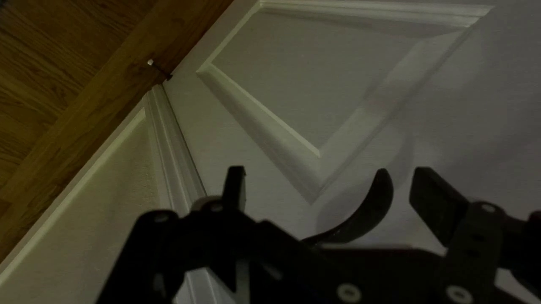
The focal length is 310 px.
In terms of distance from the camera, does the spot at <276, 18> exceed the lever? True or false? Answer: True.
